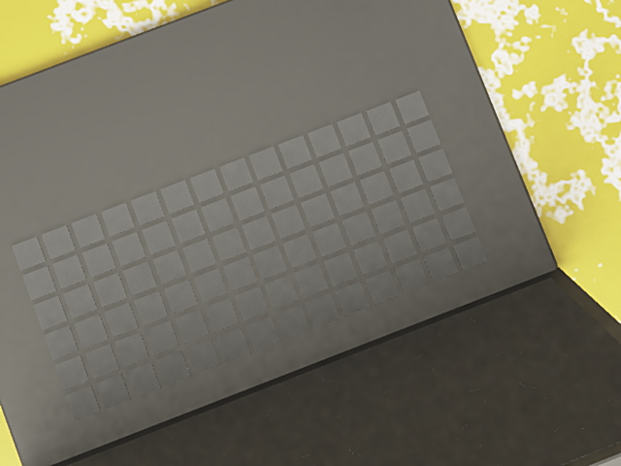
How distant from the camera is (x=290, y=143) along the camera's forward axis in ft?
2.445

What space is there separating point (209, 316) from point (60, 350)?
0.296 ft

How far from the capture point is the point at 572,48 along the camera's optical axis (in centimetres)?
76.4

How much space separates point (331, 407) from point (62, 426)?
6.66 inches

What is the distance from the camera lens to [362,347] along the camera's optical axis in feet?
2.398

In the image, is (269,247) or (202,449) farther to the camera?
(269,247)

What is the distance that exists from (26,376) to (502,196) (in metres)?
0.304

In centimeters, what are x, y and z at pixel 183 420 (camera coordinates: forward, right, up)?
(72.0, -7.4, -11.0)

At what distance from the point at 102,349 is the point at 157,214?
0.087 meters

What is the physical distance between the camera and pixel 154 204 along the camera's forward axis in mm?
741

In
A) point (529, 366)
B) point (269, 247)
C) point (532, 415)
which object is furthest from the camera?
point (269, 247)

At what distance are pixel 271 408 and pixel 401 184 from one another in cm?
15.6

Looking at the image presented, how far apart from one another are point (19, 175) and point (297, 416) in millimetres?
227

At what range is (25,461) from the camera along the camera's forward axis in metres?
0.727

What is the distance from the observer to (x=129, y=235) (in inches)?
29.11

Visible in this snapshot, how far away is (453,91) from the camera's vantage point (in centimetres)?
74.9

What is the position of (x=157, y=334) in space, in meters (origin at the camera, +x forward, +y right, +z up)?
(0.734, -0.091, -0.060)

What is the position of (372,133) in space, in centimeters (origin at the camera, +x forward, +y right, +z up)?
(74.7, 3.7, 6.0)

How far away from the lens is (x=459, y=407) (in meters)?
0.624

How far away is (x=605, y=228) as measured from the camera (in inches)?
29.66

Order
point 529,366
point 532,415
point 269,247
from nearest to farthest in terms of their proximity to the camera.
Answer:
point 532,415 → point 529,366 → point 269,247

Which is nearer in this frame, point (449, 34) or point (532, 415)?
point (532, 415)

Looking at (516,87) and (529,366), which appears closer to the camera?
(529,366)
